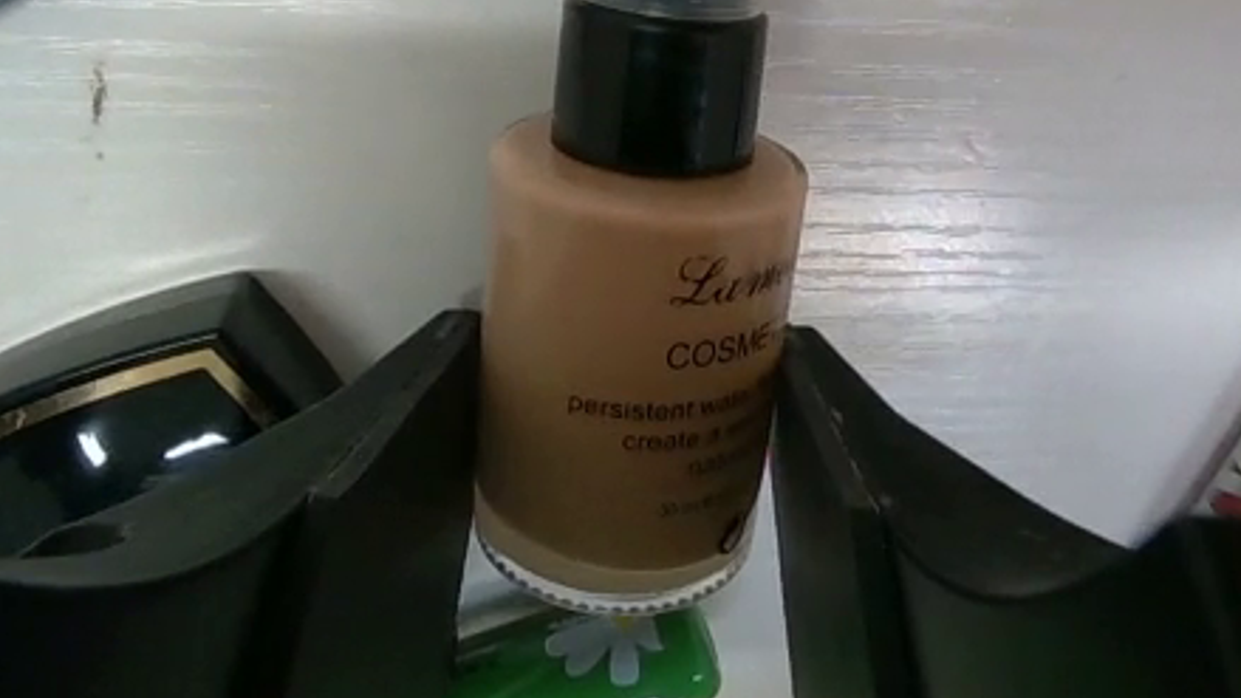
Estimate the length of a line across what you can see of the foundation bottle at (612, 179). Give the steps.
Actual span ≈ 3.4 cm
Endpoints: (492, 174), (803, 187)
Apparent span = √((803 − 492)² + (187 − 174)²) = 311 px
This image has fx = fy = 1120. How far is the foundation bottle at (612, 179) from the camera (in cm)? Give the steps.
Depth = focal length × actual span / apparent span = 1120 × 3.4 / 311 = 12.2 cm
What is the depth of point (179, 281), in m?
0.14
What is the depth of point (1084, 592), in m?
0.04
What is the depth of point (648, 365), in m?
0.12
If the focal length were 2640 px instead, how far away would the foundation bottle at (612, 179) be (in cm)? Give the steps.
Depth = focal length × actual span / apparent span = 2640 × 3.4 / 311 = 28.9 cm
